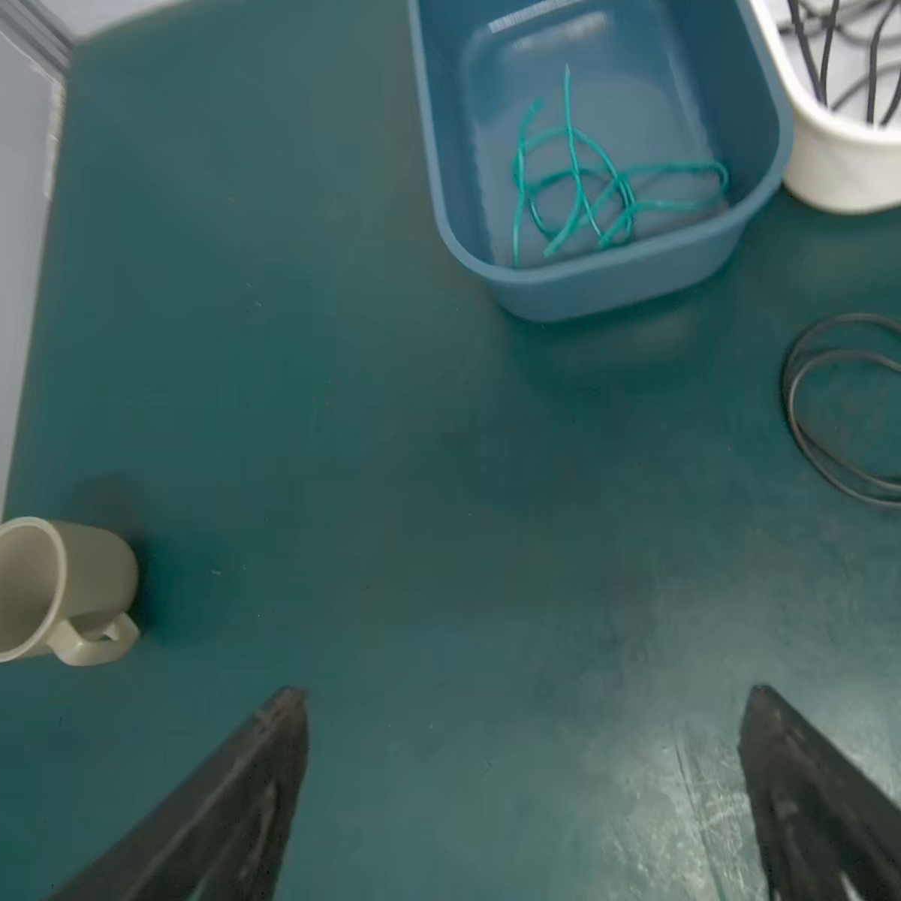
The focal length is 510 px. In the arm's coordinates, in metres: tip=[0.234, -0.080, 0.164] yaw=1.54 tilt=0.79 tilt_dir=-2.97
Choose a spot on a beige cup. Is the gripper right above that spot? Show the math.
Beige cup: pixel (30, 574)
Where the gripper would land: (581, 651)
Offset right in the image: about -0.306 m
Offset up in the image: about 0.039 m
Image right, in the arm's axes = (cos(yaw), sin(yaw)) = (cos(1.54), sin(1.54)) = (0.031, 1.000)
Image up, in the arm's axes = (-sin(yaw), cos(yaw)) = (-1.000, 0.031)
Move = offset right * image right + offset up * image up = -0.306 * (0.031, 1.000) + 0.039 * (-1.000, 0.031) = (-0.048, -0.305) m
Goal = tip + move = (0.234, -0.080) + (-0.048, -0.305) = (0.186, -0.385) m
Distance to move = sqrt((-0.048)^2 + (-0.305)^2) = 0.309 m
Lined up (within 0.02 m)? 0.309 >= 0.02, so no
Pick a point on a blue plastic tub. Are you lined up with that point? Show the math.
Blue plastic tub: pixel (676, 82)
Where the gripper would land: (581, 651)
Offset right in the image: about 0.074 m
Offset up in the image: about 0.303 m
Image right, in the arm's axes = (cos(yaw), sin(yaw)) = (cos(1.54), sin(1.54)) = (0.031, 1.000)
Image up, in the arm's axes = (-sin(yaw), cos(yaw)) = (-1.000, 0.031)
Move = offset right * image right + offset up * image up = 0.074 * (0.031, 1.000) + 0.303 * (-1.000, 0.031) = (-0.301, 0.083) m
Goal = tip + move = (0.234, -0.080) + (-0.301, 0.083) = (-0.067, 0.003) m
Distance to move = sqrt((-0.301)^2 + 0.083^2) = 0.312 m
Lined up (within 0.02 m)? 0.312 >= 0.02, so no
